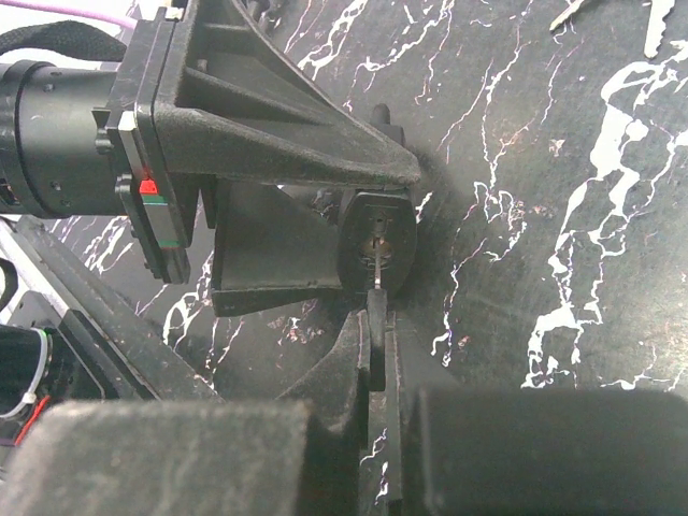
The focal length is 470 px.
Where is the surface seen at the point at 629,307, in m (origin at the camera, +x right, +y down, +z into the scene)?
(0.096, 0.017, 0.148)

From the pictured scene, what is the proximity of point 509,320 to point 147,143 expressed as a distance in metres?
0.135

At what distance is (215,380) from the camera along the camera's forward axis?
25.9 cm

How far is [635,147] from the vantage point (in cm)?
16.3

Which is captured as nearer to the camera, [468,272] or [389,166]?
[389,166]

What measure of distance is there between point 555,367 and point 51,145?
190 mm

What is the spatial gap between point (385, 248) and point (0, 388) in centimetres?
30.7

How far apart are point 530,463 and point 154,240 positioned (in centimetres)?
16.3

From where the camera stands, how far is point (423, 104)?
0.235 metres

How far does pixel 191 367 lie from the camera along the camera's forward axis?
27.5 cm

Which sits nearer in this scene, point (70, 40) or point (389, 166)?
point (389, 166)

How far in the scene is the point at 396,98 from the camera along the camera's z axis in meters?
0.248

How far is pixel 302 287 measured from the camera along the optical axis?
0.199 meters

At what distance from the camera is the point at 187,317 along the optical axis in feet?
0.962

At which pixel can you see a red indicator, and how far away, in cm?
(148, 186), 15.2 cm

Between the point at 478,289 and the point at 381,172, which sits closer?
the point at 381,172

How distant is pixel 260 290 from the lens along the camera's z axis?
198mm

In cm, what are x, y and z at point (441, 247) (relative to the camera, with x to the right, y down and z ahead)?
(4.3, -0.4, 20.0)
